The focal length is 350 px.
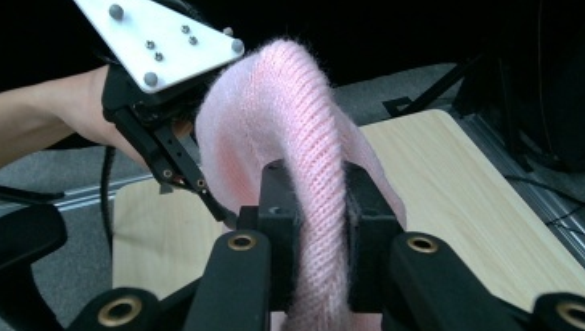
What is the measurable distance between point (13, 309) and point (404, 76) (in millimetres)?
1577

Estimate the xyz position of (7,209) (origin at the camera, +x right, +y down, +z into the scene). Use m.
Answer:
(-1.071, 0.166, 1.255)

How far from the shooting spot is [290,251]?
0.079 m

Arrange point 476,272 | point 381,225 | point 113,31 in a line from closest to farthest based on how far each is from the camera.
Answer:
1. point 381,225
2. point 113,31
3. point 476,272

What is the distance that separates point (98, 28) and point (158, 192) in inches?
16.36

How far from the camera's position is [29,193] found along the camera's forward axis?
4.036 feet

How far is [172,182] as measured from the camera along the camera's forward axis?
22.5 centimetres

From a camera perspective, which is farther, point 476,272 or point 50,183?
point 50,183

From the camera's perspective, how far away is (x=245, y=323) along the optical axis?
5.1cm

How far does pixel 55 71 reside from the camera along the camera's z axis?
2.980ft

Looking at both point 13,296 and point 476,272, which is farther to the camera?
point 13,296

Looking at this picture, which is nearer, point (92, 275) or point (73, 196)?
point (92, 275)

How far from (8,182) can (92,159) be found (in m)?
0.328

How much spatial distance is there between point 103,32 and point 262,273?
15.9 centimetres

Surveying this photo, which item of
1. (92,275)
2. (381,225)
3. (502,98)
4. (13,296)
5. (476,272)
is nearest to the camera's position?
(381,225)

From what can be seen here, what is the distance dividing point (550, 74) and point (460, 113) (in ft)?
1.191

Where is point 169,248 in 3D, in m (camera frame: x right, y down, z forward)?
(-0.175, 0.118, 0.491)

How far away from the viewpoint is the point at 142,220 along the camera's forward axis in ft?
1.697

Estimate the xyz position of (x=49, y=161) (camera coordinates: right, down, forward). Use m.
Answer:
(-1.008, -0.016, 1.392)

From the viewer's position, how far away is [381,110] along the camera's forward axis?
1.496 m

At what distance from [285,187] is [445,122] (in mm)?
610

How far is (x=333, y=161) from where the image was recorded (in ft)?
0.282

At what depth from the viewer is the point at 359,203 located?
0.083m
